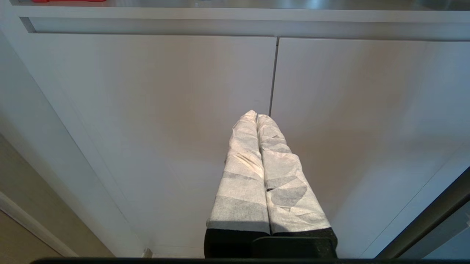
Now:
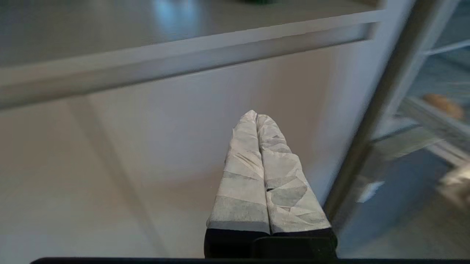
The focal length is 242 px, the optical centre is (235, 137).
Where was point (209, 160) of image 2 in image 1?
[348, 125]
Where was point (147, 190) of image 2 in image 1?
[289, 136]
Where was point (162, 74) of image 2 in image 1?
[353, 38]
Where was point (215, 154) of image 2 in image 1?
[355, 121]
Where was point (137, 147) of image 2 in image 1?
[304, 96]
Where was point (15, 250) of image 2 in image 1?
[184, 154]
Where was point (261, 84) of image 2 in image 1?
[427, 65]
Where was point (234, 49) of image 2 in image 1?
[419, 28]
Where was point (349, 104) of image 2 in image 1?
out of view
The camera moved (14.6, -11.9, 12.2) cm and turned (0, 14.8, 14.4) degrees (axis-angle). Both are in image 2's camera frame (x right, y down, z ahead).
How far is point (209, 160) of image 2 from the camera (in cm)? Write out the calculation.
Match in image 1: (348, 125)
Lens distortion: small
With the camera's turn undone = (348, 125) rotated by (0, -14.8, -14.4) degrees = (273, 108)
Disparity in x = 273 - 209 = 64 px
Pixels from centre = 273 - 235 = 38 px
Depth = (focal length * move right - pixels from centre * move ahead) / disparity = (242 * 14.6 - 38 * 12.2) / 64 = (3533.2 - 463.6) / 64 = 3069.6 / 64 = 48.0 cm
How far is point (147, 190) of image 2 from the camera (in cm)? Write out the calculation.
Match in image 1: (289, 136)
Lens distortion: small
With the camera's turn undone = (289, 136) rotated by (0, -14.8, -14.4) degrees = (224, 131)
Disparity in x = 224 - 147 = 77 px
Pixels from centre = 224 - 235 = -11 px
Depth = (focal length * move right - pixels from centre * move ahead) / disparity = (242 * 14.6 - (-11) * 12.2) / 77 = (3533.2 - (-134.2)) / 77 = 3667.4 / 77 = 47.6 cm
